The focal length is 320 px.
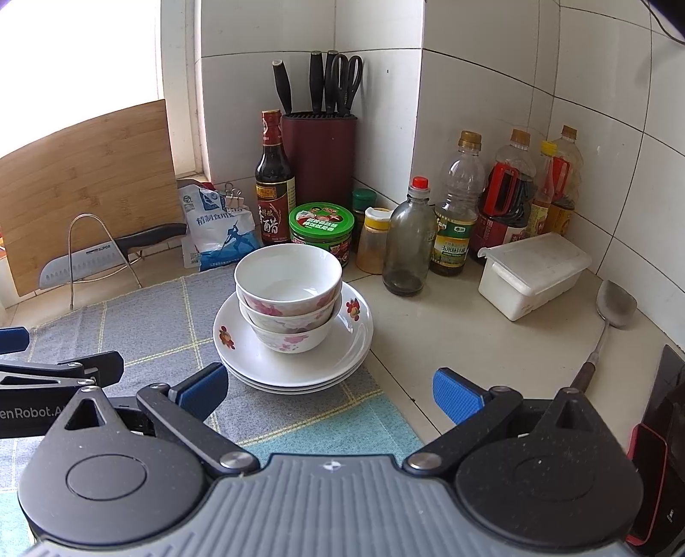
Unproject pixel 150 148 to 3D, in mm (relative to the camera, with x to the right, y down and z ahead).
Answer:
(-304, -244, 432)

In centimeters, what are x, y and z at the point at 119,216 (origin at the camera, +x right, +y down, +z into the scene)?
(-35.4, -12.9, 43.6)

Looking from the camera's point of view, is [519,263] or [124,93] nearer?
[519,263]

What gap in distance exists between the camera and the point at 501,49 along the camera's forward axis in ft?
1.191

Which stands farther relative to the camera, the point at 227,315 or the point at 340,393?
the point at 227,315

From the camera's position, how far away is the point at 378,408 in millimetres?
320

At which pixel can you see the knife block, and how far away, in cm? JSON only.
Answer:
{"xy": [319, 150], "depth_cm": 49.8}

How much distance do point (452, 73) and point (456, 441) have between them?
19.08 inches

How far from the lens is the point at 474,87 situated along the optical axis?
0.386 meters

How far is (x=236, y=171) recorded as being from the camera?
22.05 inches

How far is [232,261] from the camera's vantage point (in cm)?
52.1

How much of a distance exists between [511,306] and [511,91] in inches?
15.41

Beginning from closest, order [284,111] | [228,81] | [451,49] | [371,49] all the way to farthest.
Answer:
1. [451,49]
2. [371,49]
3. [228,81]
4. [284,111]

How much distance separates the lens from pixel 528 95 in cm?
45.0

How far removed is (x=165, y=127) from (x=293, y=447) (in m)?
0.517

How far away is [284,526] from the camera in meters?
0.037

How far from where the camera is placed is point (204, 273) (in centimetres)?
50.4

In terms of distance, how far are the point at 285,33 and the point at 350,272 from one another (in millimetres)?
461
